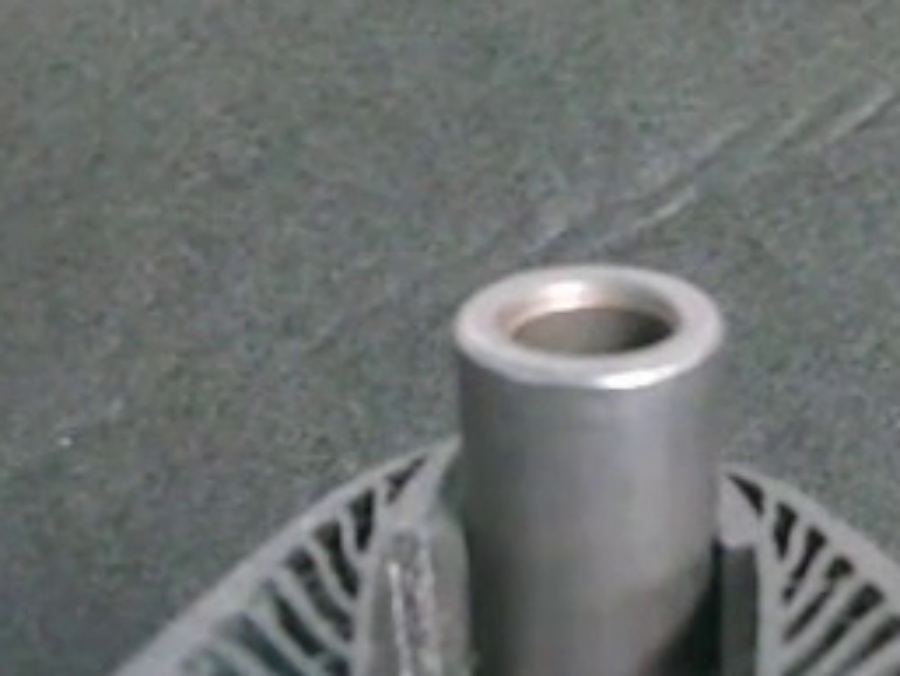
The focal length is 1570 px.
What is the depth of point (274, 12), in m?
0.301
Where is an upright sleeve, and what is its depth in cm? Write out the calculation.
Pixel: (590, 628)
Edge pixels: (464, 534), (716, 534)
Span in the image = 716 - 464 = 252 px
True span ≈ 1.9 cm
Depth = focal length * true span / span in the image = 1570 * 1.9 / 252 = 11.8 cm
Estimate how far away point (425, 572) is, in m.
0.119
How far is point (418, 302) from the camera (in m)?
0.265
